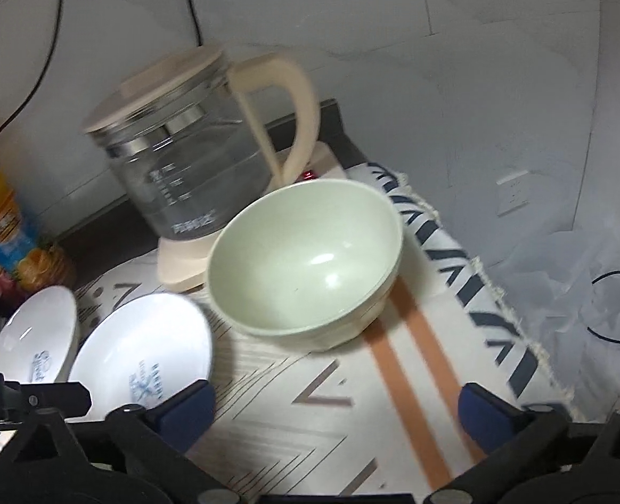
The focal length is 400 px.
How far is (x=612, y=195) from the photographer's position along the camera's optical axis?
0.685 m

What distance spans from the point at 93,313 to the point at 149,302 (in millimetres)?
126

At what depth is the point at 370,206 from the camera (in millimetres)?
307

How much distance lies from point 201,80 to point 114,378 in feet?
0.934

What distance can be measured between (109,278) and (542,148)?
78.5cm

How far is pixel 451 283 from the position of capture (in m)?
0.308

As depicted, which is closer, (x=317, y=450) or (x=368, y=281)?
(x=317, y=450)

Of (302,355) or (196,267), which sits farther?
(196,267)

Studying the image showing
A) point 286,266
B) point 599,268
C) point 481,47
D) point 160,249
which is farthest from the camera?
point 599,268

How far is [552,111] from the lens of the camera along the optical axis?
62.2cm

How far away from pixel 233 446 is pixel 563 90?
776mm

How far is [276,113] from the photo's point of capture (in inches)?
19.90

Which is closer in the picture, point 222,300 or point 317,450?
point 317,450

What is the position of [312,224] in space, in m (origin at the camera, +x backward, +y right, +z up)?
(-0.346, 0.002, 0.024)

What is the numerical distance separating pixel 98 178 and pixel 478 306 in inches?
19.35

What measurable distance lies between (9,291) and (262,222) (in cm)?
42.3

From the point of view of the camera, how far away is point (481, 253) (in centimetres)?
82.6

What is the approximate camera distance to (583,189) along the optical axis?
0.780 meters

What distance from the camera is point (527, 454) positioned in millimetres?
62

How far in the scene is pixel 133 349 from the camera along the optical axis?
14.11 inches

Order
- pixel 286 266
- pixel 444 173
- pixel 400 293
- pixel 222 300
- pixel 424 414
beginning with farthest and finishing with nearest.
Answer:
1. pixel 444 173
2. pixel 286 266
3. pixel 400 293
4. pixel 222 300
5. pixel 424 414

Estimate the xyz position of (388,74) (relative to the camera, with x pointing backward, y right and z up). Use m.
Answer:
(-0.512, 0.106, 0.251)

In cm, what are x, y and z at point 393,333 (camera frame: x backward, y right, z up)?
(-29.5, 6.4, -6.2)
